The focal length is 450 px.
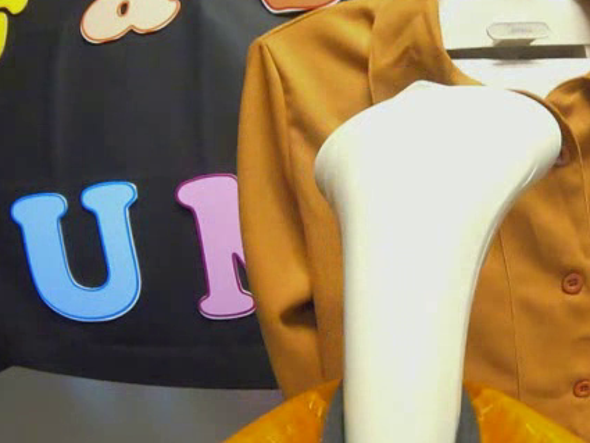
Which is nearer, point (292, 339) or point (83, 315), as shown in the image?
point (292, 339)

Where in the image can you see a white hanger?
(504, 15)

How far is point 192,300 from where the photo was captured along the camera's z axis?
2.996ft

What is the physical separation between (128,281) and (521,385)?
82.1 centimetres

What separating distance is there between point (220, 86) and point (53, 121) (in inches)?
15.83

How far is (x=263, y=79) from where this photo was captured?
339mm

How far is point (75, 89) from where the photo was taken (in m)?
0.892

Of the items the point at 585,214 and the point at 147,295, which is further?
the point at 147,295

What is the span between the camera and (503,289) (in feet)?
0.953

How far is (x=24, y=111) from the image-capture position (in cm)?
89.7

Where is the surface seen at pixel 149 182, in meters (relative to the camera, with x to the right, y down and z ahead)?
(-0.305, -0.085, 0.904)

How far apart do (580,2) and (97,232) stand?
94.9cm

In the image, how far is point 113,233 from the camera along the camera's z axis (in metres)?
0.916

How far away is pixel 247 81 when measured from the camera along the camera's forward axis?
343 mm

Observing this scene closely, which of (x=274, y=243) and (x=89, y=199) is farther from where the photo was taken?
(x=89, y=199)

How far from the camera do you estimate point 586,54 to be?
0.909ft

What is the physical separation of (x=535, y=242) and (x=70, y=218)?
36.21 inches

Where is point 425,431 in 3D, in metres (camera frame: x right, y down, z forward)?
(0.030, 0.063, 0.102)

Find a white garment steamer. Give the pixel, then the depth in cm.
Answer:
(414, 293), 11.6 cm
